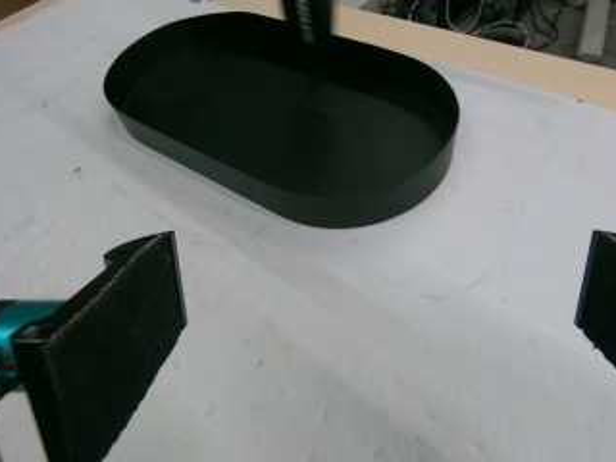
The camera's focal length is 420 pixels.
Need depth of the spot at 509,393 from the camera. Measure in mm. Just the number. 186
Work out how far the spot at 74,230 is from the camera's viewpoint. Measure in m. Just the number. 0.292
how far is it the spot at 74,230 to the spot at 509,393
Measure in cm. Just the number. 28.2
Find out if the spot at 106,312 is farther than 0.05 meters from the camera Yes.
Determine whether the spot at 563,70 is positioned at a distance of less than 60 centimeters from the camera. Yes.
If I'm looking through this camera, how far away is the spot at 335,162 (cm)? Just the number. 29.1
